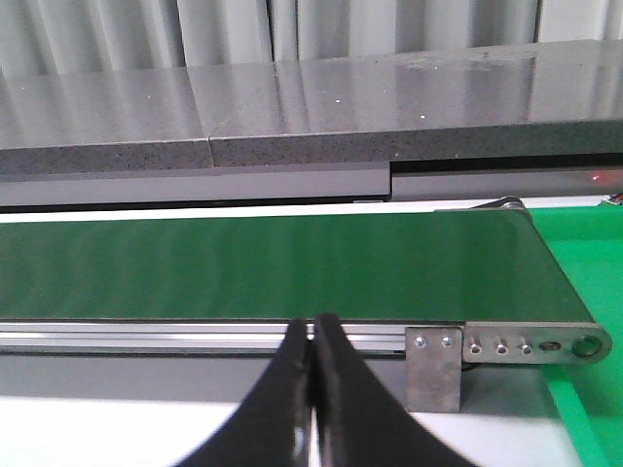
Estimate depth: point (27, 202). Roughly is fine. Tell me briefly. The distance between the lens and point (27, 202) is 675 mm.
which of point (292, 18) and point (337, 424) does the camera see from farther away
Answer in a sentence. Of point (292, 18) and point (337, 424), the one farther from the camera is point (292, 18).
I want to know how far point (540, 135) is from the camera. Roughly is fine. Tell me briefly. The range from the camera to point (540, 135) is 541 mm.
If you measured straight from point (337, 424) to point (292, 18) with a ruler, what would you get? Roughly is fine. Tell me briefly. The 3D distance between point (337, 424) and point (292, 18) comes to 1144 mm.
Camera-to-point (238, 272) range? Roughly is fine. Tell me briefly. By my estimate, point (238, 272) is 358 mm from the camera.
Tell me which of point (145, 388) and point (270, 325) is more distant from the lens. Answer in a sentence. Out of point (145, 388) and point (270, 325), the one further from the camera is point (145, 388).
